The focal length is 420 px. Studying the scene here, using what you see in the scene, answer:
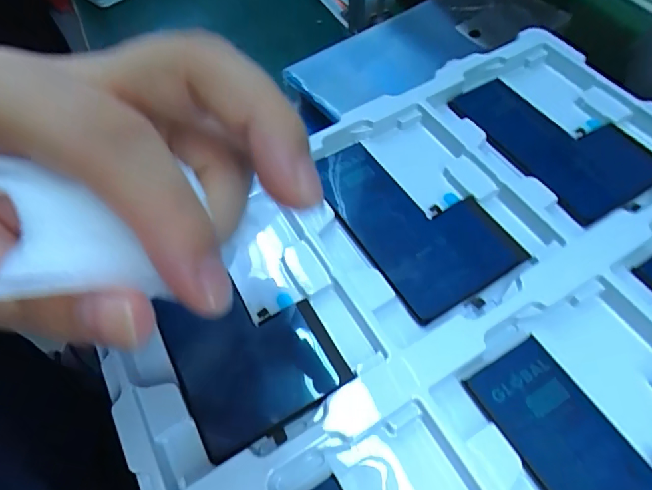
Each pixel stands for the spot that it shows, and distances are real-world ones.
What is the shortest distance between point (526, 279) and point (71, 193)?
17.9 cm

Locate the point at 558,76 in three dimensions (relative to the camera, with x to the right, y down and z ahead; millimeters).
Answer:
(150, -108, 273)

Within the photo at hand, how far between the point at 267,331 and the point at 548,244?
149mm

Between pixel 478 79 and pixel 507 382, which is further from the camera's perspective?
pixel 478 79

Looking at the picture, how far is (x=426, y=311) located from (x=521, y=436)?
61 mm

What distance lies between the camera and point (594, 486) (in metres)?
0.16

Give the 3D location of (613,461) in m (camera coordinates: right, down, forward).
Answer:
(0.109, 0.082, 0.160)

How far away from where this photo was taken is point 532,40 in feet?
0.91

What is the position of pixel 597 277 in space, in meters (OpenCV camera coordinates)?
(0.122, 0.015, 0.191)

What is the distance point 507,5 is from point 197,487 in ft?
1.77

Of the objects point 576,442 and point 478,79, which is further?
point 478,79

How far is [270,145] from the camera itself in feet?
0.30

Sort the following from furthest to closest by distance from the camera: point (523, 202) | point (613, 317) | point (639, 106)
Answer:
point (639, 106) → point (523, 202) → point (613, 317)

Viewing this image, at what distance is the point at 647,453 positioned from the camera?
6.35 inches

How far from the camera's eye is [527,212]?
0.22 metres

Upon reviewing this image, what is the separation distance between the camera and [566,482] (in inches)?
6.18

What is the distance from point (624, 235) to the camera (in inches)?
7.91

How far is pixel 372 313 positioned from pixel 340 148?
0.338 ft

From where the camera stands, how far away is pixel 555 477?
6.22 inches

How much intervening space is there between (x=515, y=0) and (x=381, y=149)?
0.34 m

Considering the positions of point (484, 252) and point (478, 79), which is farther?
point (478, 79)

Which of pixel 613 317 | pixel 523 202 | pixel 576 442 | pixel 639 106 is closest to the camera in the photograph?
pixel 576 442

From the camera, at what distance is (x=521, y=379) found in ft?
0.58
